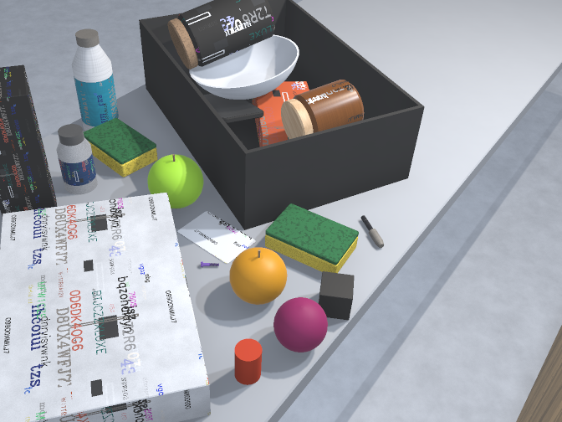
- Please estimate how far the box near <10, 138> lies from the point at <80, 409>. Use inches. Use a full sentence.
- Going straight from the box near <10, 138> to the point at <80, 409> covers 12.1 in.
- Work out how far the jar near <220, 29> is from the camera's viewpoint. Use inches. Tell me briefly.
- The jar near <220, 29> is at a depth of 36.5 in.
- What is the distance between the camera and the ball near <300, 325>? Use inches. Use a full sentence.
- The range from the camera to the ball near <300, 325> is 24.9 in.
- Is the camera closer to the bottle near <94, 80> than to the box near <10, 138>? True or false?
- false
- camera-to-point at <409, 288> minus camera-to-point at <288, 86>? Use inches. Use a full sentence.
- The distance from the camera to the point at <409, 288> exceeds that to the point at <288, 86> by 26.3 in.
- Depth to the point at <341, 184>, please. Use inches. Use a full sentence.
- The camera sees the point at <341, 184> at a depth of 33.2 in.
